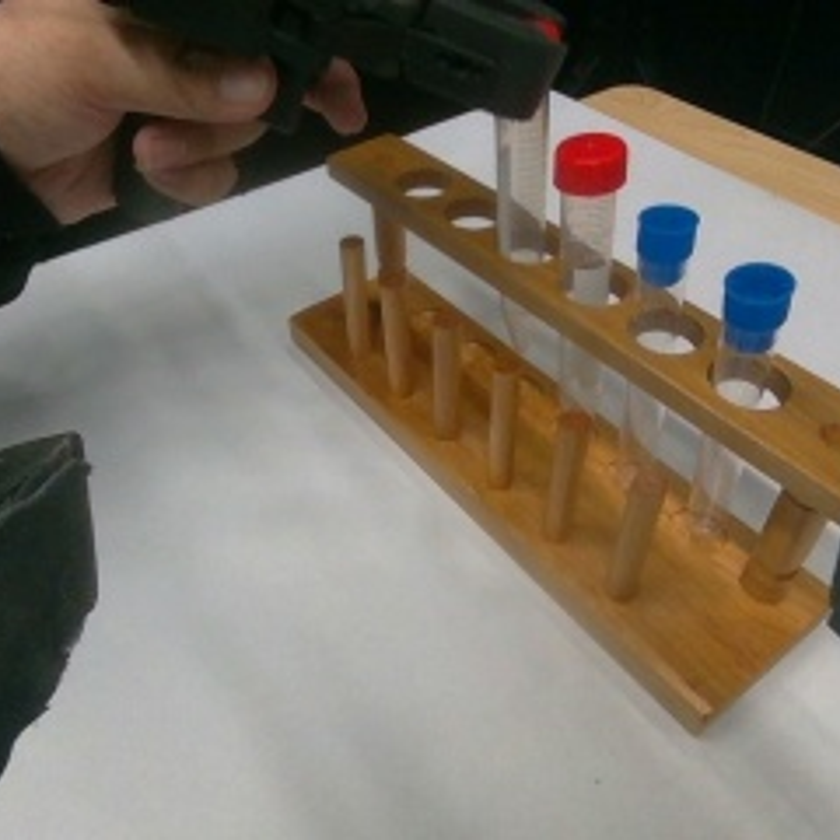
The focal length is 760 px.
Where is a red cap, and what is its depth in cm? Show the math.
Position in the image: (589, 152)
Endpoints: (558, 164), (624, 164)
Size in the image = 624 - 558 = 66 px
True size: about 1.9 cm
Depth = focal length * true size / size in the image = 760 * 1.9 / 66 = 21.9 cm
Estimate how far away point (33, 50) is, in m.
0.22
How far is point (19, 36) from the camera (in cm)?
21.8
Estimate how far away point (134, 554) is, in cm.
28.8
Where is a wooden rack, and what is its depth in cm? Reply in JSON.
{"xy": [698, 607], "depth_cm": 24.5}
